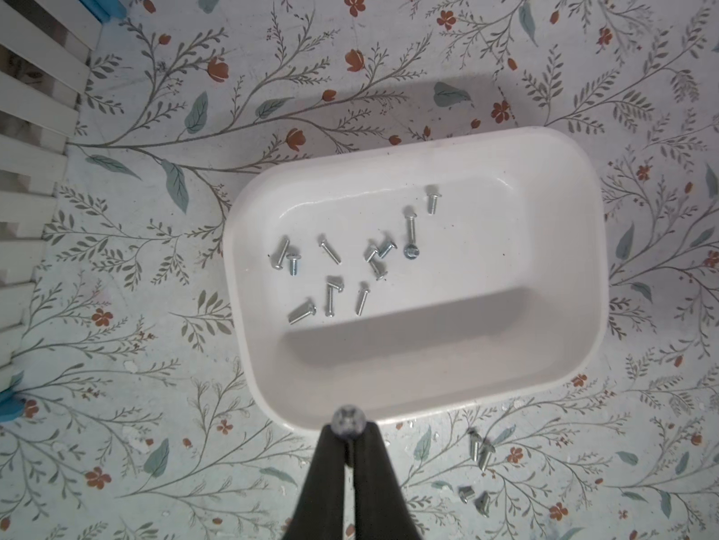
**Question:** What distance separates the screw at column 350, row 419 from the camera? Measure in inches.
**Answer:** 3.5 in.

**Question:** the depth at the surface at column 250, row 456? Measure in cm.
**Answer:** 25.7 cm.

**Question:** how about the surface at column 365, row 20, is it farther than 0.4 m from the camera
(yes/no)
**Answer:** No.

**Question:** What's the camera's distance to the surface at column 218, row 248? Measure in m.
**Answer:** 0.241 m.

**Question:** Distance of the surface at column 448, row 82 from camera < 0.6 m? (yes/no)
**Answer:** Yes.

